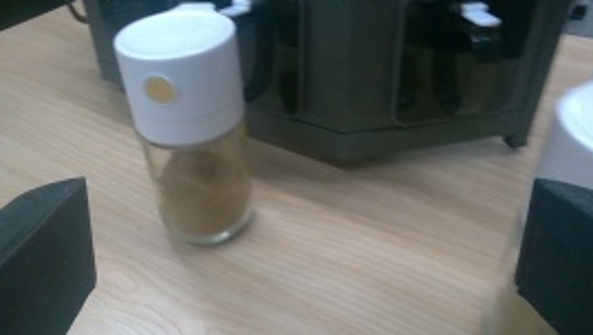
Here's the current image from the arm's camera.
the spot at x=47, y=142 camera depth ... 0.41 metres
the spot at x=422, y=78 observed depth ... 0.32 metres
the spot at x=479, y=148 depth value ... 0.39 metres
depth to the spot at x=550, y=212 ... 0.09 metres
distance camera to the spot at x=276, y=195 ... 0.35 metres
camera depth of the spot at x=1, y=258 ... 0.06 metres
